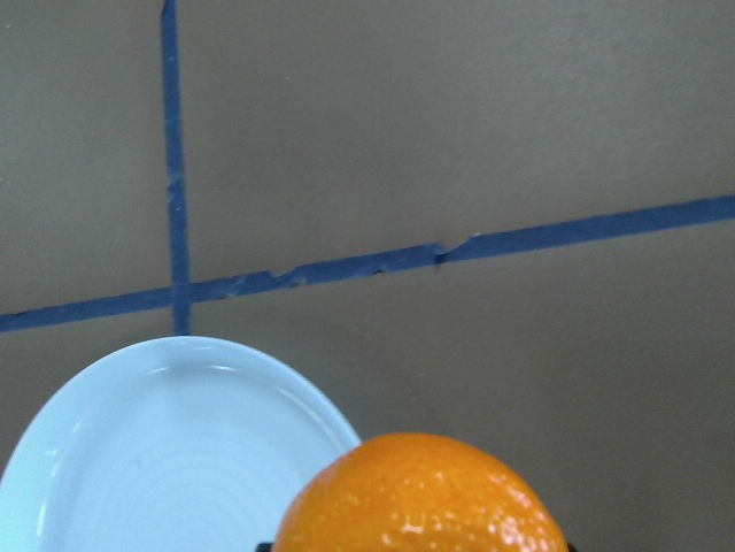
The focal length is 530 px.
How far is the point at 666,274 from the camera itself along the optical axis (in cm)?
21.1

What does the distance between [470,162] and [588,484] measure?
142 mm

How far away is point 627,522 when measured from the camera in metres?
0.20

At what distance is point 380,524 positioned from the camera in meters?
0.13

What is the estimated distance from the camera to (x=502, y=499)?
0.474ft

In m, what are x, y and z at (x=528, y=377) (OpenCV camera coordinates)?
(0.066, 0.043, 0.217)

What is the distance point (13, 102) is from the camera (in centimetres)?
31.8

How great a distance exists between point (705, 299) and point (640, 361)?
1.37 inches

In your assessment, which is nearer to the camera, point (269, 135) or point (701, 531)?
point (701, 531)

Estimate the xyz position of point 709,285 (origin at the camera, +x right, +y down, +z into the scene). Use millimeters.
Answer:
(134, 5, 207)

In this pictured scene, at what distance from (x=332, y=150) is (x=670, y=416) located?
0.605ft

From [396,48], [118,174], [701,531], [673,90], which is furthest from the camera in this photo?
[118,174]

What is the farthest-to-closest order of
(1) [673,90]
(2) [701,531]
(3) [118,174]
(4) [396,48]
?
1. (3) [118,174]
2. (4) [396,48]
3. (1) [673,90]
4. (2) [701,531]

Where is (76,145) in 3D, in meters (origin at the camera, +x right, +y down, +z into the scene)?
(-0.165, -0.073, 0.299)

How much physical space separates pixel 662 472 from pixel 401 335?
11.3cm

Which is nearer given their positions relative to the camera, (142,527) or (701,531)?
(701,531)

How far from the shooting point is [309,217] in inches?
10.04

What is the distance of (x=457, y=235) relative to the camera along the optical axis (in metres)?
0.23

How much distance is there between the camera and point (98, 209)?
0.29m

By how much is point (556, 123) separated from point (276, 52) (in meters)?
0.15

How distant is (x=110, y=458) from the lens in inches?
9.90

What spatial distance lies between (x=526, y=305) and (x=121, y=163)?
0.22 metres

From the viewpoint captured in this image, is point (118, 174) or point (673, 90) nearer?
point (673, 90)
